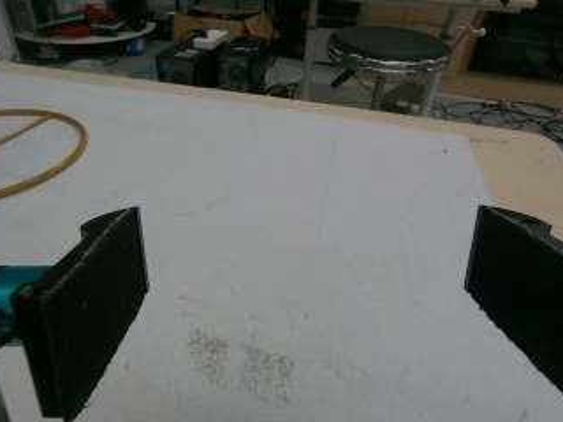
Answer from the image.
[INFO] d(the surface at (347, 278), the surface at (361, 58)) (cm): 83.6
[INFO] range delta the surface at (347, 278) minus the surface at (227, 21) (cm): -212.4
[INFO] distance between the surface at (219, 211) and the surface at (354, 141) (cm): 16.0
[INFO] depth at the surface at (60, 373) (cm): 6.2
